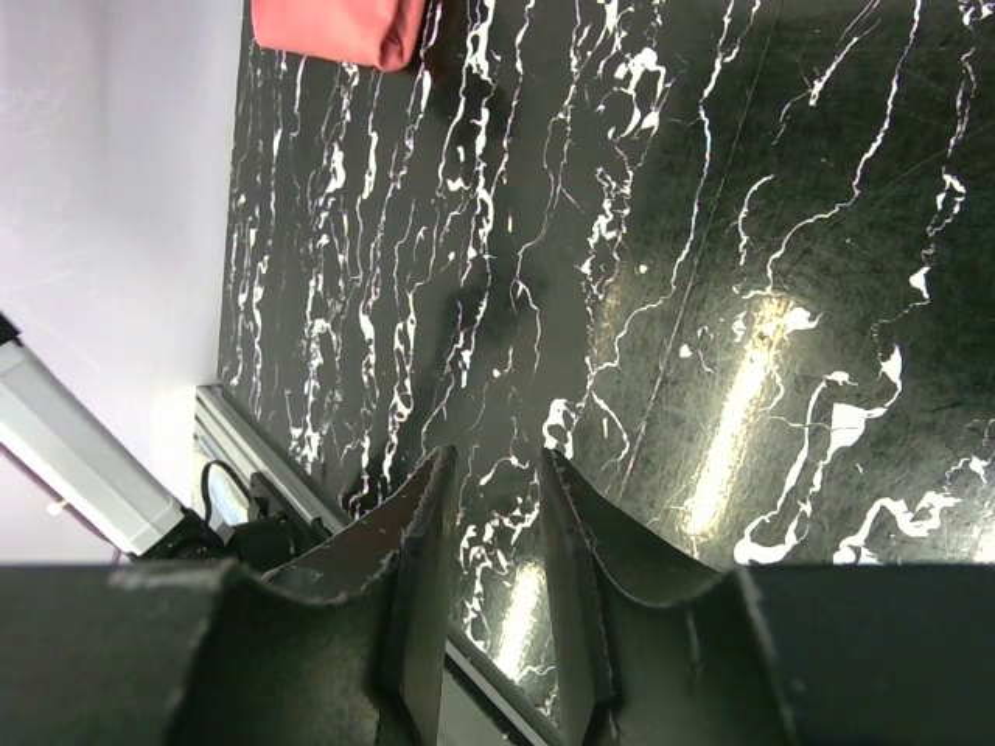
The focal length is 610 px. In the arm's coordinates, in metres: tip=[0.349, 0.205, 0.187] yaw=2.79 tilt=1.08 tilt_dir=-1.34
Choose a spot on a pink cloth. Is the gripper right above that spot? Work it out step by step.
Pink cloth: pixel (364, 31)
Where the gripper would land: (779, 410)
Gap right in the image ≈ -0.271 m
Gap up in the image ≈ 0.253 m
Image right, in the arm's axes = (cos(yaw), sin(yaw)) = (cos(2.79), sin(2.79)) = (-0.939, 0.344)
Image up, in the arm's axes = (-sin(yaw), cos(yaw)) = (-0.344, -0.939)
Move = gap right · image right + gap up · image up = -0.271 · (-0.939, 0.344) + 0.253 · (-0.344, -0.939) = (0.167, -0.331) m
Target = tip + move = (0.349, 0.205) + (0.167, -0.331) = (0.516, -0.126) m
Distance to move = √(0.167² + (-0.331)²) = 0.371 m
Lined up (within 0.02 m)? 0.371 ≥ 0.02, so no
